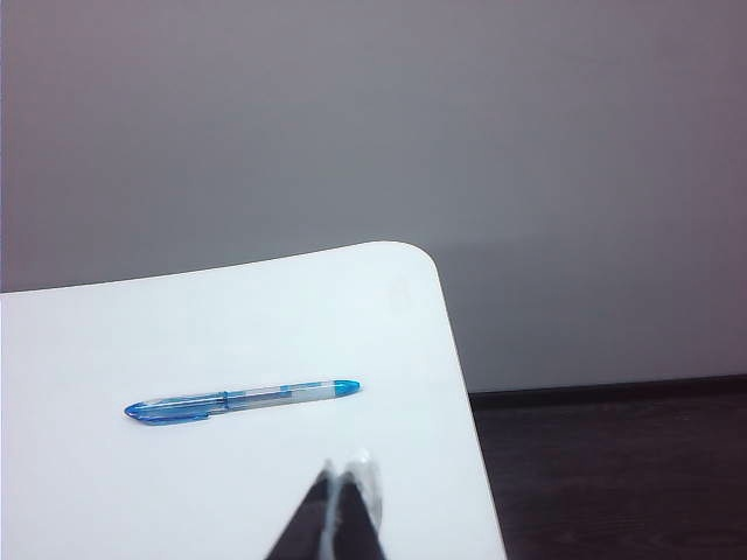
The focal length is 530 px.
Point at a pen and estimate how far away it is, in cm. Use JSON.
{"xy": [193, 407], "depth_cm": 35.4}
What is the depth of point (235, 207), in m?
0.82
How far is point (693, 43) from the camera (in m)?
0.68
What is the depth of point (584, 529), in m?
0.97
